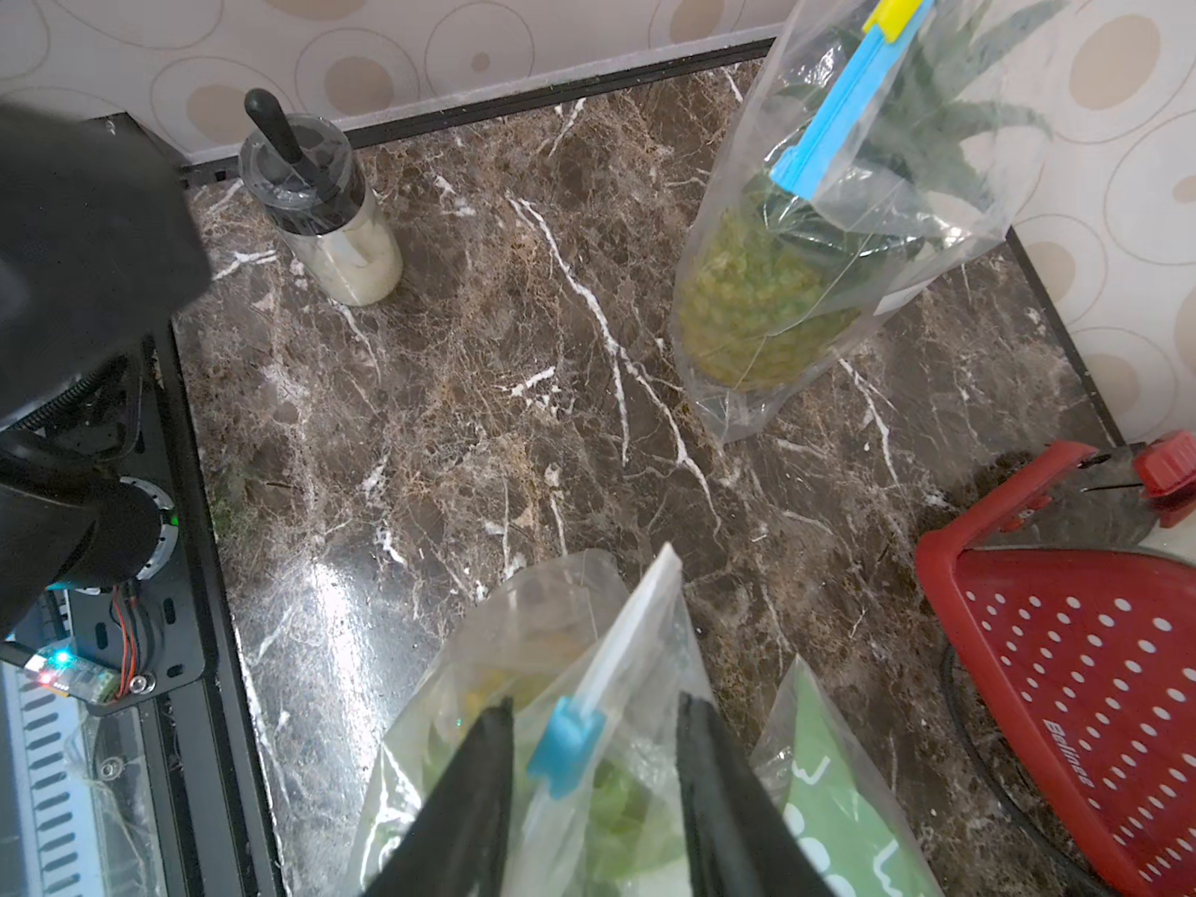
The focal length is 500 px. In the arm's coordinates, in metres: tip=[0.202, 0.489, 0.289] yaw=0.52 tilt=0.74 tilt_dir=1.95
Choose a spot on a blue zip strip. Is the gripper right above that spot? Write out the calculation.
Blue zip strip: at (799, 173)
Going straight down, the gripper lands at: (598, 732)
Offset right in the image ≈ 0.065 m
Offset up in the image ≈ 0.142 m
Image right, in the arm's axes = (cos(yaw), sin(yaw)) = (cos(0.52), sin(0.52)) = (0.868, 0.497)
Image up, in the arm's axes = (-sin(yaw), cos(yaw)) = (-0.497, 0.868)
Move = offset right × image right + offset up × image up = 0.065 × (0.868, 0.497) + 0.142 × (-0.497, 0.868) = (-0.014, 0.156) m
New position = tip + move = (0.202, 0.489) + (-0.014, 0.156) = (0.188, 0.645) m
Distance to move = √((-0.014)² + 0.156²) = 0.157 m
Lined up (within 0.02 m)? 0.157 ≥ 0.02, so no
